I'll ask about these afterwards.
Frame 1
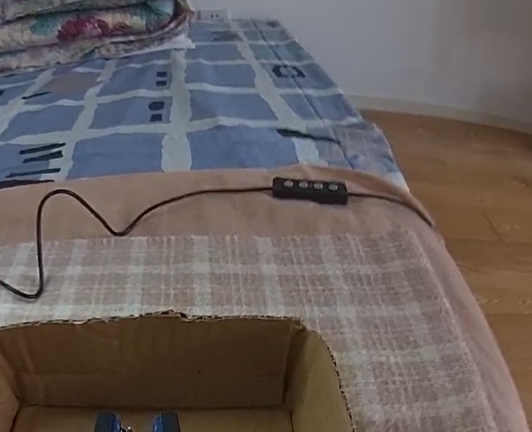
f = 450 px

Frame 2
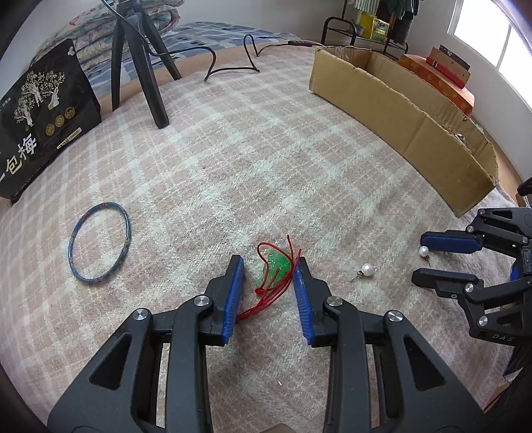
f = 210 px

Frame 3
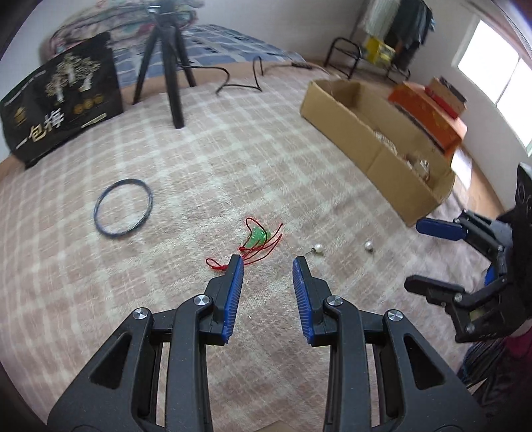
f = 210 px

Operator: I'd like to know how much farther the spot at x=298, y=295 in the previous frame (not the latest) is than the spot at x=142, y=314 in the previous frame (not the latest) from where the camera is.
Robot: around 34mm
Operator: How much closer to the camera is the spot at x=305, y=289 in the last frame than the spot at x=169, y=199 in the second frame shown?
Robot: 52mm
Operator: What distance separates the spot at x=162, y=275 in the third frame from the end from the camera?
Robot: around 315mm
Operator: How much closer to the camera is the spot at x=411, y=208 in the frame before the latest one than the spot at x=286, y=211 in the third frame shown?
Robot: 54mm
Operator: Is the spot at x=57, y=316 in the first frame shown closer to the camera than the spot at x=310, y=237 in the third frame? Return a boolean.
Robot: false
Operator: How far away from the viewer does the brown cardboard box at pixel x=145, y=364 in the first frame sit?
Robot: around 205mm
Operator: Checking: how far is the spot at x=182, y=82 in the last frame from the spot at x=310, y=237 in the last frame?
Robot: around 366mm
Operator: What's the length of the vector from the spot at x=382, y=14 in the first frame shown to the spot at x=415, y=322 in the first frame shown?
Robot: around 1379mm
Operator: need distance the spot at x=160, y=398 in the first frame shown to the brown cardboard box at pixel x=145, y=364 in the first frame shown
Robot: around 24mm
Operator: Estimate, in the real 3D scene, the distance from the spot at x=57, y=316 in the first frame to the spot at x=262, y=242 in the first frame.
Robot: around 163mm
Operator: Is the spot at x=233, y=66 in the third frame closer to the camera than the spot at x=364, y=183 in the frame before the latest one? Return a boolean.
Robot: false
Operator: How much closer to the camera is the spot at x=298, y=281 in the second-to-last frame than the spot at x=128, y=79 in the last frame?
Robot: 240mm
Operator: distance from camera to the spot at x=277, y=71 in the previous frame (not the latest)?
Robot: around 273mm
